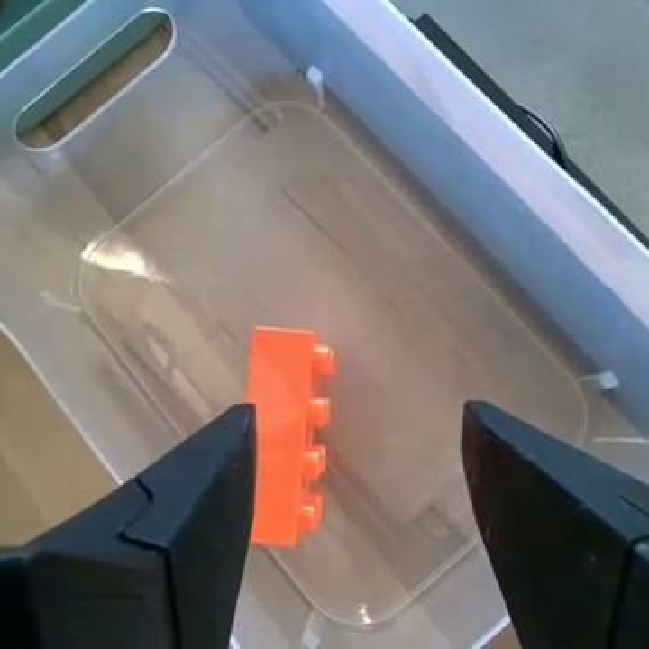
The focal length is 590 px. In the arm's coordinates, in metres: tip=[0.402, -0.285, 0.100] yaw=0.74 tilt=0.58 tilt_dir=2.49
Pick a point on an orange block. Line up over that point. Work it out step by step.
Orange block: at (292, 359)
Where the gripper would land: (373, 439)
Offset right in the picture ≈ -0.024 m
Offset up in the picture ≈ 0.023 m
Picture right, in the arm's axes = (cos(yaw), sin(yaw)) = (cos(0.74), sin(0.74)) = (0.738, 0.674)
Picture up, in the arm's axes = (-sin(yaw), cos(yaw)) = (-0.674, 0.738)
Move = offset right × picture right + offset up × picture up = -0.024 × (0.738, 0.674) + 0.023 × (-0.674, 0.738) = (-0.033, 0.001) m
Target = tip + move = (0.402, -0.285) + (-0.033, 0.001) = (0.369, -0.284) m
Length of the move = √((-0.033)² + 0.001²) = 0.033 m
Lined up to begin with (within 0.02 m)? 0.033 ≥ 0.02, so no
